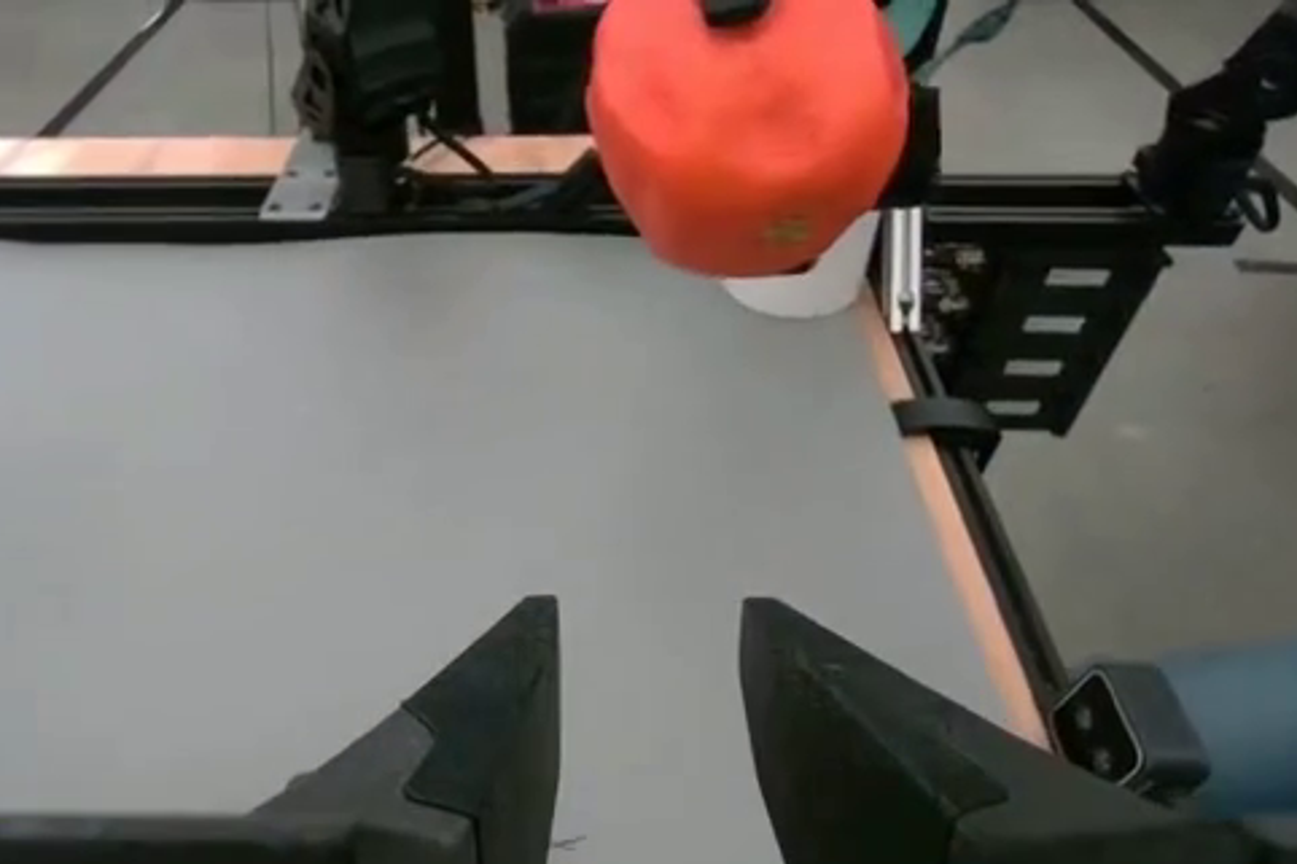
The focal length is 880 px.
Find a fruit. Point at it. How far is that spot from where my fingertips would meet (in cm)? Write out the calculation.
Where the fingertips would meet: at (642, 645), depth ≈ 11.0 cm
Fruit: at (744, 122), depth ≈ 17.1 cm
Forward = object depth − fingertip depth = 17.1 − 11.0 = 6.1 cm
Right of the fingertips ≈ 2.6 cm
Down from the fingertips ≈ -9.2 cm
Total distance = √(forward² + right² + down²) = √(6.1² + 2.6² + (-9.2)²) = 11.3 cm
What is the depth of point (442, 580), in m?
0.431
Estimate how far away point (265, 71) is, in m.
2.982
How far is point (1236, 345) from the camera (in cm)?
193.0
